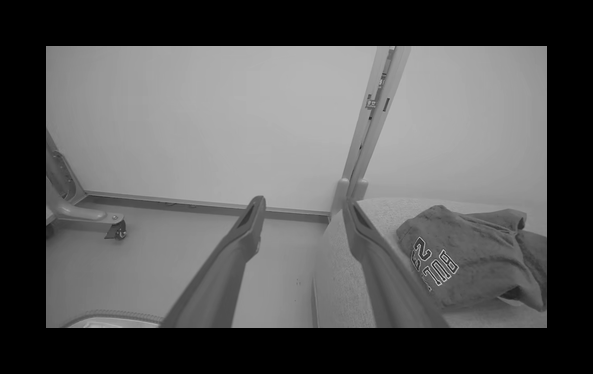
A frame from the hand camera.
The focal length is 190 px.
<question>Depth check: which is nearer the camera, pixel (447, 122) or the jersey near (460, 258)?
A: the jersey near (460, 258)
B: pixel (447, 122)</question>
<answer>A</answer>
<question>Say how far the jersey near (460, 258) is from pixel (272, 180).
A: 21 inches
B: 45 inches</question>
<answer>A</answer>
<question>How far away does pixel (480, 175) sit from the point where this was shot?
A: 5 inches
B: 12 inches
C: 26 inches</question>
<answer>C</answer>
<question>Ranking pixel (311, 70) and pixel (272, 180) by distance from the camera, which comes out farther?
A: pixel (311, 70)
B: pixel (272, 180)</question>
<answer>B</answer>
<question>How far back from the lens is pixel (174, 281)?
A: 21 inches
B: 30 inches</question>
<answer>A</answer>
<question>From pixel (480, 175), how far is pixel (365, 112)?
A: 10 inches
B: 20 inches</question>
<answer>B</answer>
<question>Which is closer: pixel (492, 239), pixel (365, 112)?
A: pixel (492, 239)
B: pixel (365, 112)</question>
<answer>A</answer>
